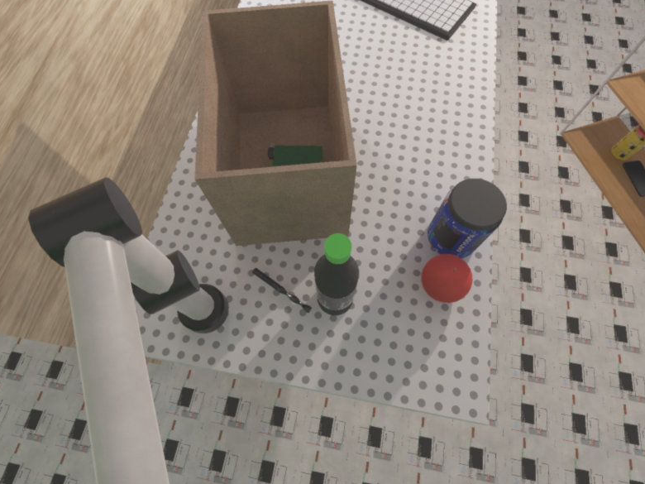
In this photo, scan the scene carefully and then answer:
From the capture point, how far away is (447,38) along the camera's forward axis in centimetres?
83.6

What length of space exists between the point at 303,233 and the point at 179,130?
674 millimetres

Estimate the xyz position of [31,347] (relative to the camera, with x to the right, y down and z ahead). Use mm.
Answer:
(-975, 354, 1249)

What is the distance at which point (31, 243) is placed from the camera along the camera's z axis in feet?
2.15

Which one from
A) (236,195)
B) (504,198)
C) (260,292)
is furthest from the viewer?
(260,292)

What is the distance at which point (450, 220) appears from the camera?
55.4cm

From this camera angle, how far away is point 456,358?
0.58 metres

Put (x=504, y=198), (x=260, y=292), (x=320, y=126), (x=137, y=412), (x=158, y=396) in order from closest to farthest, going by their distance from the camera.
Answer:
(x=137, y=412), (x=504, y=198), (x=260, y=292), (x=320, y=126), (x=158, y=396)

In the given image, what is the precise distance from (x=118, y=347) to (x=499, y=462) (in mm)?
1204

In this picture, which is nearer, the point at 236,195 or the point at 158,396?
the point at 236,195

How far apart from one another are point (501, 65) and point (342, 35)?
3.829 ft

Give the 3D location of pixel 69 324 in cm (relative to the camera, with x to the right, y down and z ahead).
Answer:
(-52.9, 17.3, 78.0)

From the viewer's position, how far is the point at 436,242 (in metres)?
0.63

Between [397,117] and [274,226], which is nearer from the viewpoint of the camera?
[274,226]

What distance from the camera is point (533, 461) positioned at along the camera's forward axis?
110.0cm

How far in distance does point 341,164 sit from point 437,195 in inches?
11.69

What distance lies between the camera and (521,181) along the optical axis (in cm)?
145.9

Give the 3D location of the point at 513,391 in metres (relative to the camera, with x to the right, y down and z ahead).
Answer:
(0.598, 0.468, 1.173)

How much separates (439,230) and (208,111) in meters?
0.39

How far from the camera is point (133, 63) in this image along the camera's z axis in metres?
0.85

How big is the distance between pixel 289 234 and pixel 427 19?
0.61 m

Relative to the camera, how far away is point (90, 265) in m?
0.29

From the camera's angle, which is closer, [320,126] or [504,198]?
[504,198]
